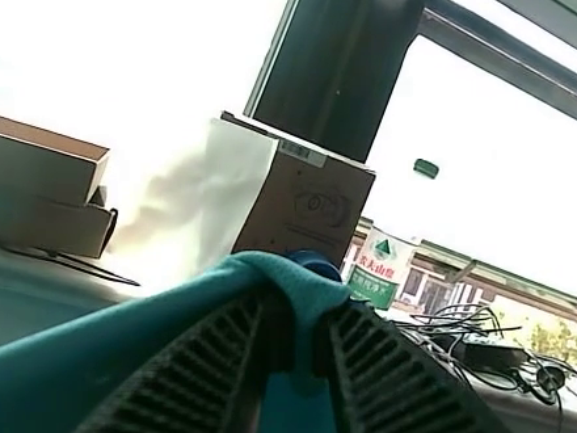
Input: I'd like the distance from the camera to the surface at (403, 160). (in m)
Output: Depth: 1.040 meters.
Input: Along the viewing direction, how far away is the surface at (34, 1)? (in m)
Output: 0.727 meters from the camera.
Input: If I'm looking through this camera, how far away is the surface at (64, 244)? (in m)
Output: Roughly 0.584 meters from the viewpoint.
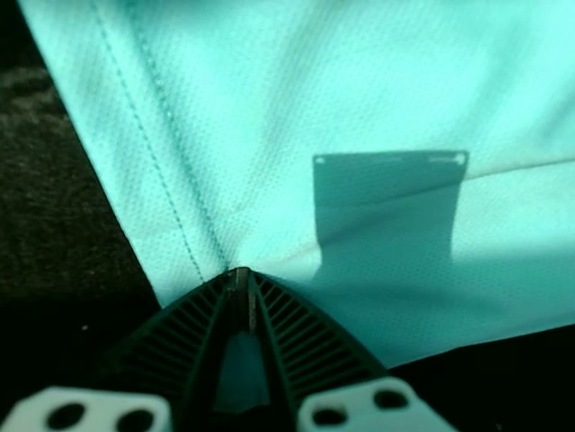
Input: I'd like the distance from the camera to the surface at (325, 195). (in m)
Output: Depth: 0.122 meters.
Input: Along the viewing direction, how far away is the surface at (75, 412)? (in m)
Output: 0.073 meters from the camera.
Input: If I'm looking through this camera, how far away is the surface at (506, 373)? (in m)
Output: Roughly 0.152 meters from the viewpoint.
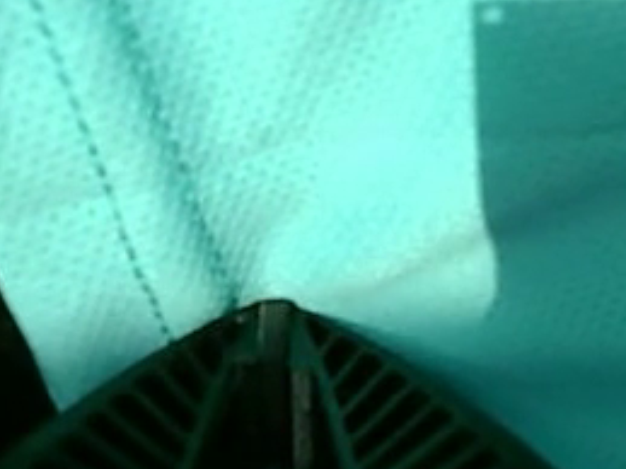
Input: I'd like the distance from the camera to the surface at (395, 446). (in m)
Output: Depth: 0.103 meters.
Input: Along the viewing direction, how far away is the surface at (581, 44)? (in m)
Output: 0.118 meters from the camera.
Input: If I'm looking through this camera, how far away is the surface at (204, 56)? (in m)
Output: Roughly 0.116 meters from the viewpoint.
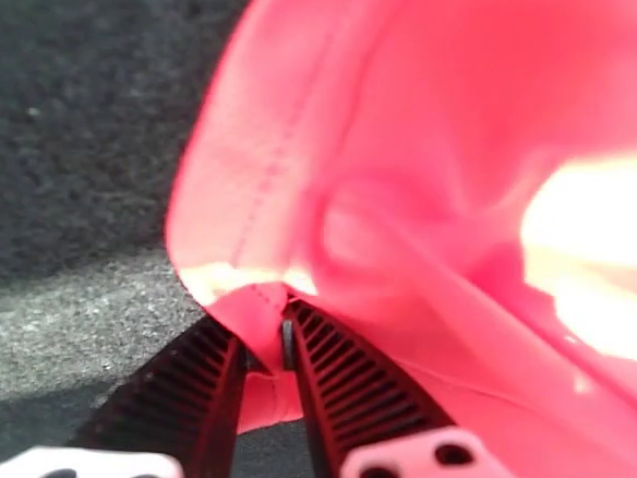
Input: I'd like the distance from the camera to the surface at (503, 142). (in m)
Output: Depth: 0.089 meters.
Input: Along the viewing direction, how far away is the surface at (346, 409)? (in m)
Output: 0.092 meters from the camera.
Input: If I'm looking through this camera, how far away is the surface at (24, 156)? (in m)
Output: Roughly 0.082 meters from the viewpoint.
